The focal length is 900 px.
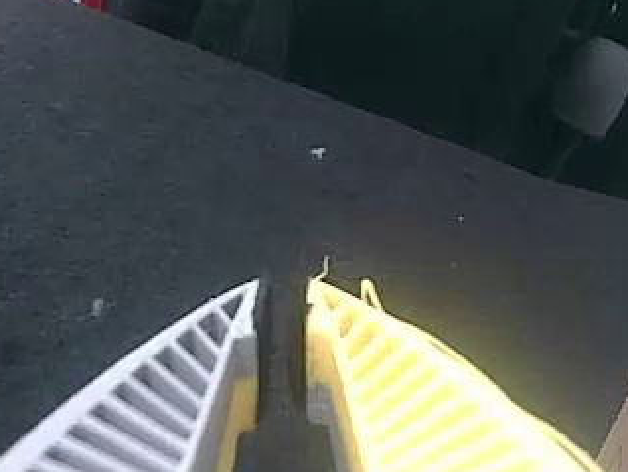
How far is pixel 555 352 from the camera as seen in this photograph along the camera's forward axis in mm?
421

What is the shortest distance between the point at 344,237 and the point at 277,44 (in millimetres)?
304

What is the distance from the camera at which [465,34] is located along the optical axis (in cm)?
67.9

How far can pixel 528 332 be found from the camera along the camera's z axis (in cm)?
42.7

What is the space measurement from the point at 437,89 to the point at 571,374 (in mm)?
350

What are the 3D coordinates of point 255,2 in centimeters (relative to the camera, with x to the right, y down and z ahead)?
(-4.6, -18.2, 68.7)

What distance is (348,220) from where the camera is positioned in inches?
18.32

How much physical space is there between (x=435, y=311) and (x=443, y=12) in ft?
1.07

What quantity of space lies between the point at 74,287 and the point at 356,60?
0.39 metres

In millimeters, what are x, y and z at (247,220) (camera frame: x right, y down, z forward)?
(-33, -8, 445)

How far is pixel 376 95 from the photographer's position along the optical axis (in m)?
0.73

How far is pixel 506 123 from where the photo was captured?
0.72 metres

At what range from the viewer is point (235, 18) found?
704 mm

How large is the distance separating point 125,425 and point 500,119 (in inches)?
25.68

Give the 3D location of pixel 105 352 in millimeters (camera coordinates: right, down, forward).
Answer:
(-80, 44, 358)

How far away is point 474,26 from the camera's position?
0.68 m

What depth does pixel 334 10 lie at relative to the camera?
689 millimetres
